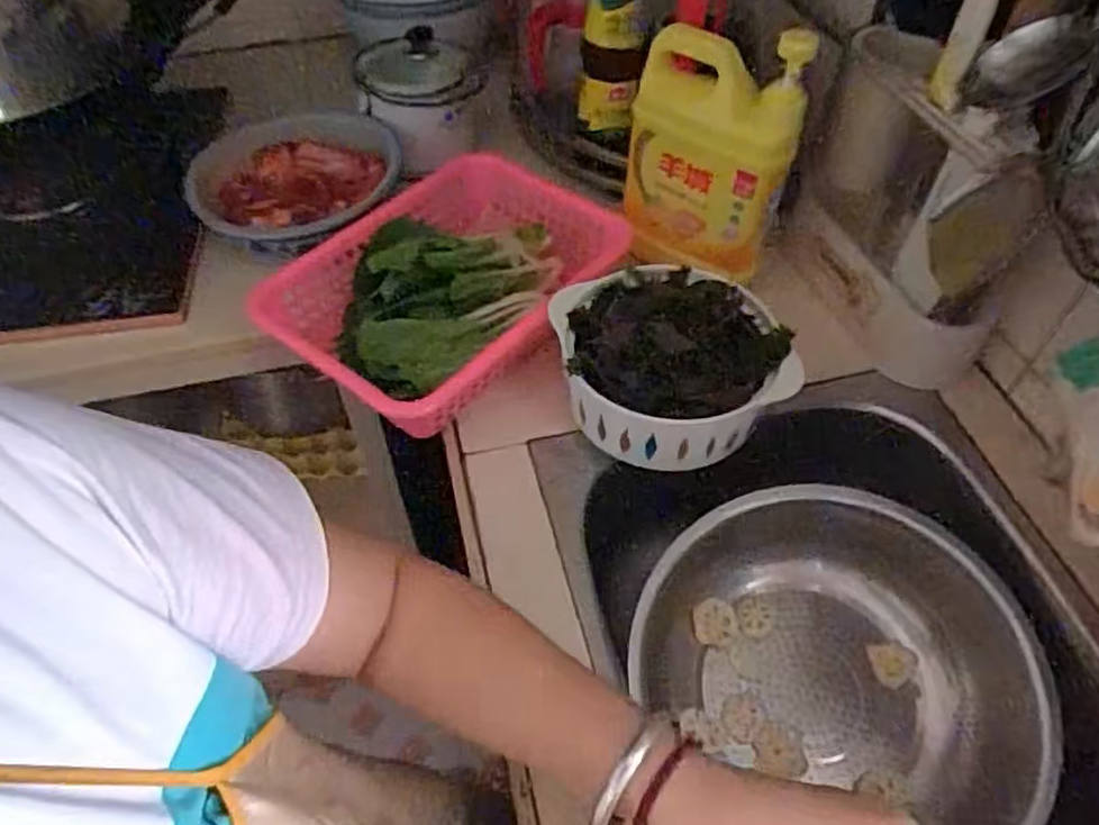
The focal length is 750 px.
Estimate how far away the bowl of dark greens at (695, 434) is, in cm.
61.9
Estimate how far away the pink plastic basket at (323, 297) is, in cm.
69.5
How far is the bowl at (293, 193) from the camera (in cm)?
79.4
